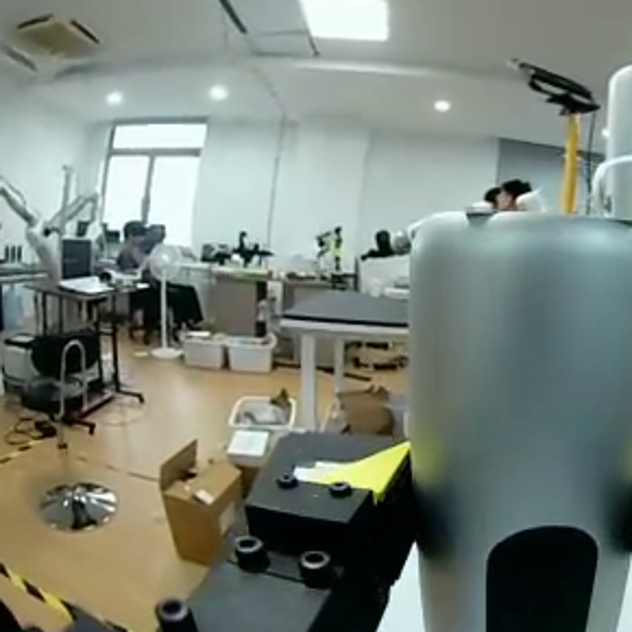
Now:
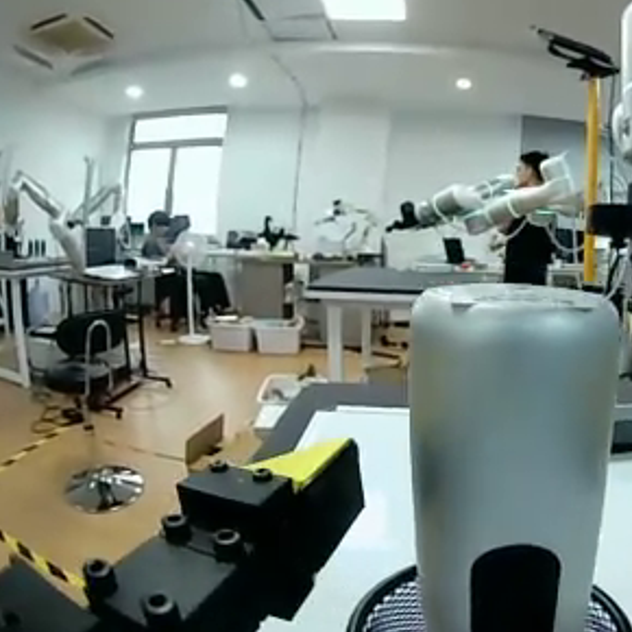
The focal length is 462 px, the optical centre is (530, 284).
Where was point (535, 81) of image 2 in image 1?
[513, 105]
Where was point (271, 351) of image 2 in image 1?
[243, 369]
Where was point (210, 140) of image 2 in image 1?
[188, 150]
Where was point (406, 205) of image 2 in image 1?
[382, 234]
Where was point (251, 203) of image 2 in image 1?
[227, 217]
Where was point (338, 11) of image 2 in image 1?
[321, 29]
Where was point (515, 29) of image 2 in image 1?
[496, 57]
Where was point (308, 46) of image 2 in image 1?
[290, 62]
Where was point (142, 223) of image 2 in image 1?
[118, 231]
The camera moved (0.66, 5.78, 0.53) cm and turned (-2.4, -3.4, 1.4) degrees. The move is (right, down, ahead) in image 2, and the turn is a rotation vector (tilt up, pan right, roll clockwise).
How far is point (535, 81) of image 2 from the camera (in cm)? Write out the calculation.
In image 1: (513, 105)
Lens distortion: too large to triangulate
Estimated depth ≈ 417.9 cm
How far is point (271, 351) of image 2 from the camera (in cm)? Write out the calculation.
In image 1: (243, 369)
Lens distortion: too large to triangulate
Estimated depth ≈ 326.2 cm
